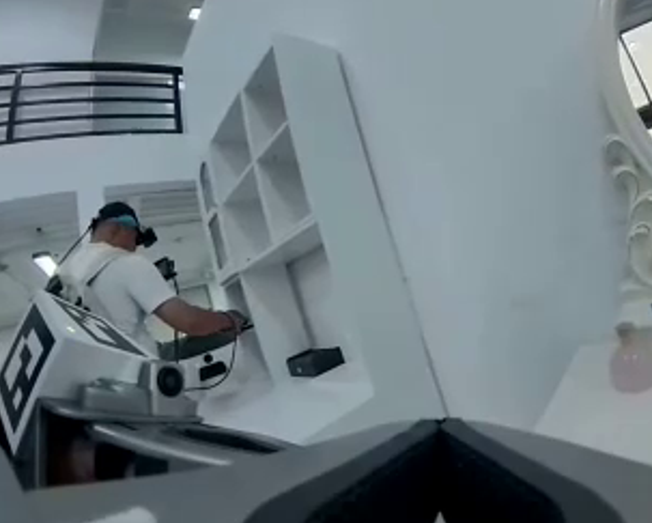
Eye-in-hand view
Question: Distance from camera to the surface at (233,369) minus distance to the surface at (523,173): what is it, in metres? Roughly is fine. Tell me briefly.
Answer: 1.33m, approximately.

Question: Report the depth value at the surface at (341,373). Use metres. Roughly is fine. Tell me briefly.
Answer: Around 1.21m.

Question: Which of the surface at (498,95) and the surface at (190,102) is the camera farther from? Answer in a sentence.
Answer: The surface at (190,102) lies farther out.

